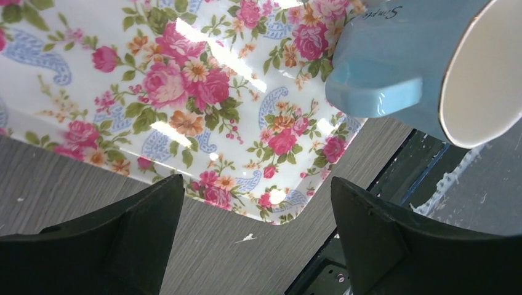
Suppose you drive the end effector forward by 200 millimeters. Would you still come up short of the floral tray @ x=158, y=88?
no
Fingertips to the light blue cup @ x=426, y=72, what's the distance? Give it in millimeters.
I estimate 103 millimeters.
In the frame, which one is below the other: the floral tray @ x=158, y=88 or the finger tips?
In the frame, the finger tips are below the floral tray @ x=158, y=88.
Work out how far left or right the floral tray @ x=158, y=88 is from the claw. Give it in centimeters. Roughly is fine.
7 centimeters left, roughly.
